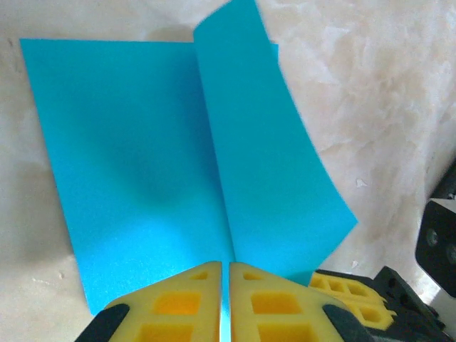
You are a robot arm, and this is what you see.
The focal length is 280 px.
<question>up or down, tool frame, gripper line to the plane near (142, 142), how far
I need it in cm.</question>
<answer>Up by 3.6 centimeters</answer>
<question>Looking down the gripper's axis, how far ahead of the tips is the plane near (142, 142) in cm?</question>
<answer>About 3.0 centimeters</answer>
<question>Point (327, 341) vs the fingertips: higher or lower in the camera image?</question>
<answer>Lower</answer>
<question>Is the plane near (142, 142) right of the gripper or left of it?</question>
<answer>Left</answer>
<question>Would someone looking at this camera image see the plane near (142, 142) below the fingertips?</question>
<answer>No</answer>
